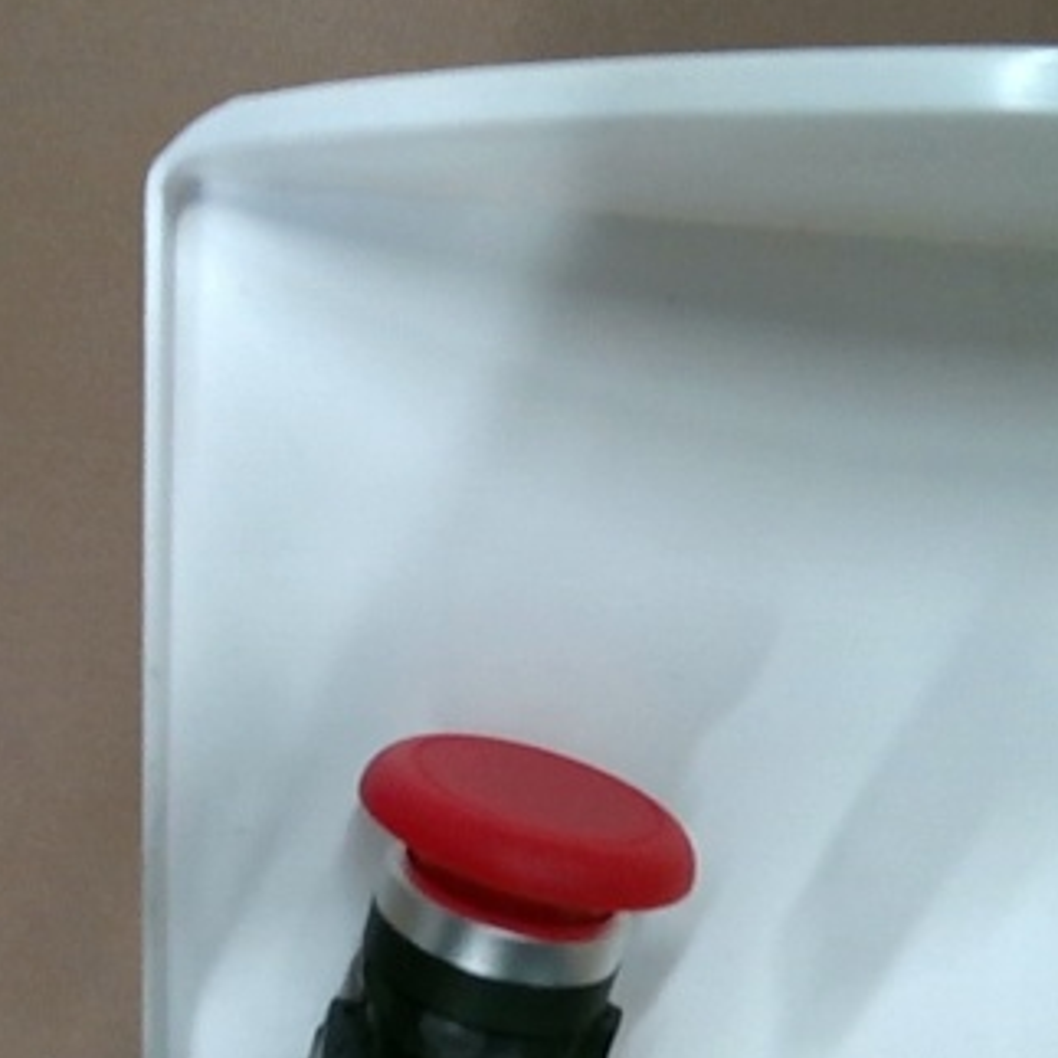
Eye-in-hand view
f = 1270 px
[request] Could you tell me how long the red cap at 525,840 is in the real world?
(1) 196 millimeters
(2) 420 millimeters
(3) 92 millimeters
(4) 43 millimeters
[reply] 4
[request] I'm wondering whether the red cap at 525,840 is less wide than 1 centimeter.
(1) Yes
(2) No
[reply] 2
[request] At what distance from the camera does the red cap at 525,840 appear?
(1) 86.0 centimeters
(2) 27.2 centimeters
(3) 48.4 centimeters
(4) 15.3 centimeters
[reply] 4
